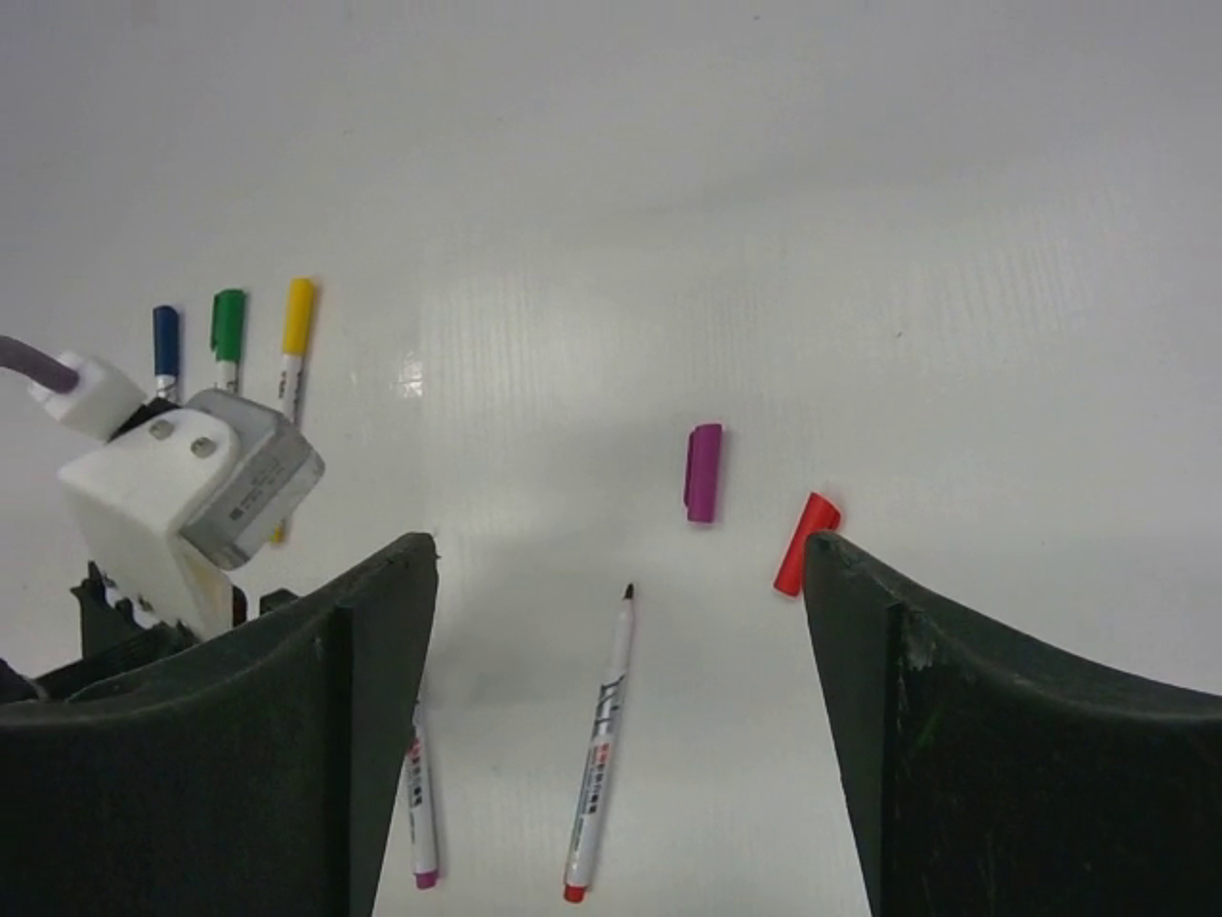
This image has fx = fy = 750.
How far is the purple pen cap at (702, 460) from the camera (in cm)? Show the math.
Actual span ≈ 4.1 cm
Endpoints: (697, 522), (706, 425)
Span in the image = √((706 − 697)² + (522 − 425)²) = 97 px
Distance from the camera = focal length × actual span ÷ span in the image = 750 × 4.1 ÷ 97 = 31.7 cm
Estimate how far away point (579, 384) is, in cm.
34.7
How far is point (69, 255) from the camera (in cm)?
47.3
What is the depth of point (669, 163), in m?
0.345
